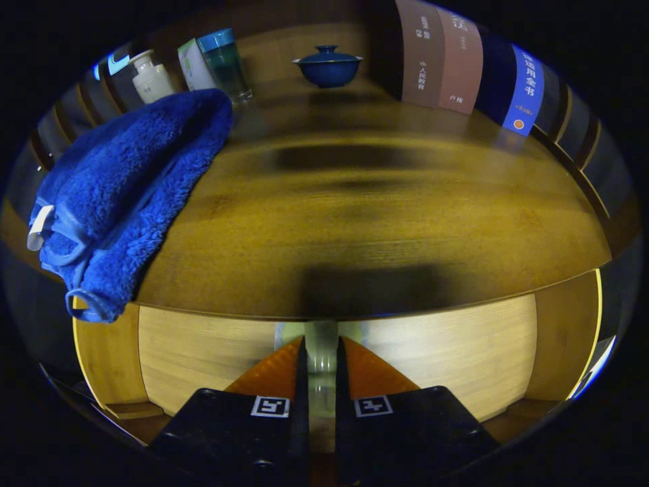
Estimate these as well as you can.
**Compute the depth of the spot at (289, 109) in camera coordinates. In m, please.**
0.157 m

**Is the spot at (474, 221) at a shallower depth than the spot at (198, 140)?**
yes

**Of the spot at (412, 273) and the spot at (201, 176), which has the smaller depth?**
the spot at (412, 273)

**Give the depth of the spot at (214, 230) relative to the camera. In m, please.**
0.097 m

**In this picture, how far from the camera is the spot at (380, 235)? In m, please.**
0.086 m

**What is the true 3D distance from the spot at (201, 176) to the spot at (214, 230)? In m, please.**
0.056 m

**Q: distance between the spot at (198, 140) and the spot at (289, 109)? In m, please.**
0.087 m

